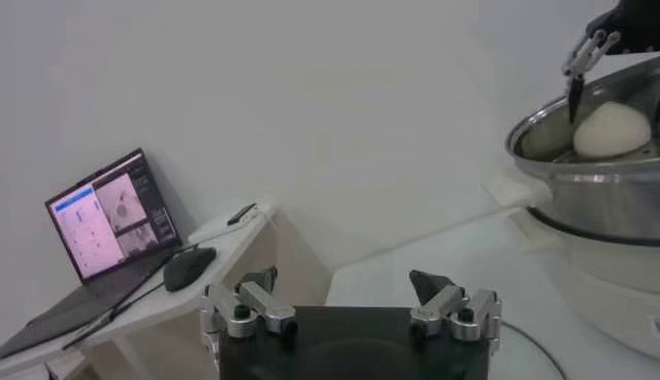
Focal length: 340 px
The estimated depth of pixel [458, 24] from the camera is 59.5 centimetres.
The distance between the lens and pixel [395, 163] is 70.2 centimetres.
A straight line from pixel [458, 24] to pixel [570, 215] would be 42.6 centimetres long.
Straight-line distance, pixel [135, 203] to pixel [75, 251]: 26.1 centimetres.
From the lens, pixel [570, 215] is about 31.1 centimetres away.
Looking through the camera, pixel [75, 251] is about 90.1 centimetres away.
The scene depth at pixel [440, 145] is 67.4 centimetres.
The distance from pixel [395, 163] to pixel [217, 138] is 39.7 centimetres.
